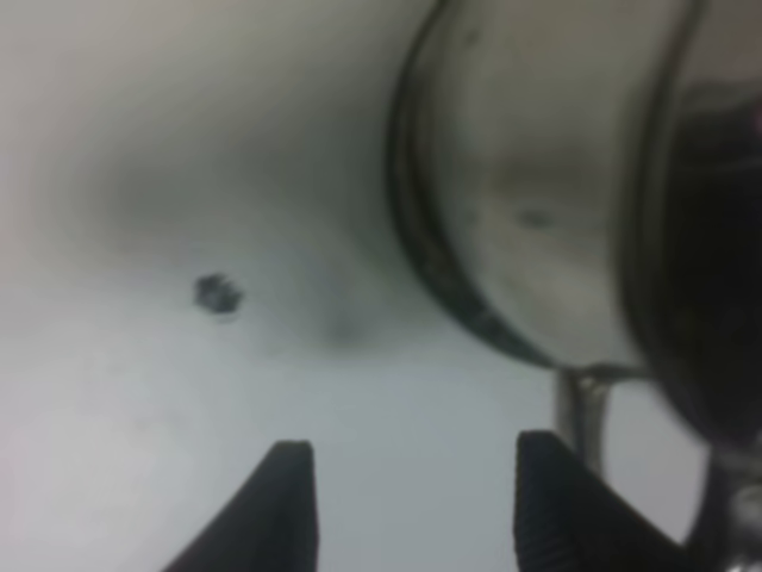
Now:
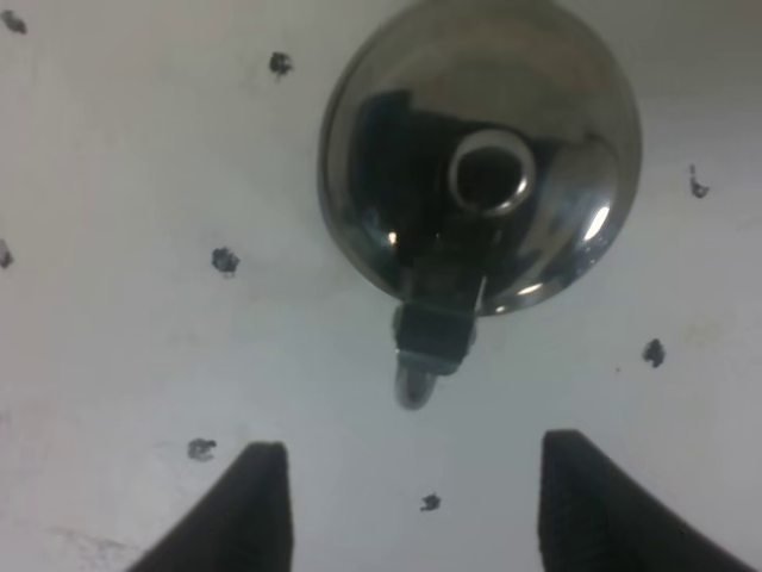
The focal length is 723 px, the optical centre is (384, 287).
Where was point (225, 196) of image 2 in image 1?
[216, 186]
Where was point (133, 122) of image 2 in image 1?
[38, 55]
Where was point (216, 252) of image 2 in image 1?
[201, 282]
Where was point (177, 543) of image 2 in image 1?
on the gripper
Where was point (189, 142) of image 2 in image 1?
[147, 92]
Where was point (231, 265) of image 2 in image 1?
[229, 302]
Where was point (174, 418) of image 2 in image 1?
[140, 555]
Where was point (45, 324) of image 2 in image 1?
out of view
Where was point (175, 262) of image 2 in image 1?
[130, 304]
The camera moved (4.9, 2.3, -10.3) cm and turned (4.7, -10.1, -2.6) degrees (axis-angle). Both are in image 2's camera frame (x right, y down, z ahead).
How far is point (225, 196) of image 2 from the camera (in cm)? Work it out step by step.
Same point in image 1: (216, 186)
Lens distortion: small
Corrected for the turn = (216, 186) rotated by (-4.7, 10.1, 2.6) degrees = (350, 243)
Parallax in x = 350 - 225 = 125 px
Pixels from centre = 350 - 384 = -34 px
Depth = (focal length * move right - pixels from centre * move ahead) / parallax = (723 * 4.9 - (-34) * (-10.3)) / 125 = (3542.7 - 350.2) / 125 = 3192.5 / 125 = 25.5 cm
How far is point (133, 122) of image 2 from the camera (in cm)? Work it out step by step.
Same point in image 1: (38, 55)
Lens distortion: small
Corrected for the turn = (38, 55) rotated by (-4.7, 10.1, 2.6) degrees = (198, 120)
Parallax in x = 198 - 133 = 65 px
Pixels from centre = 198 - 384 = -186 px
Depth = (focal length * move right - pixels from centre * move ahead) / parallax = (723 * 4.9 - (-186) * (-10.3)) / 65 = (3542.7 - 1915.8) / 65 = 1626.9 / 65 = 25.0 cm
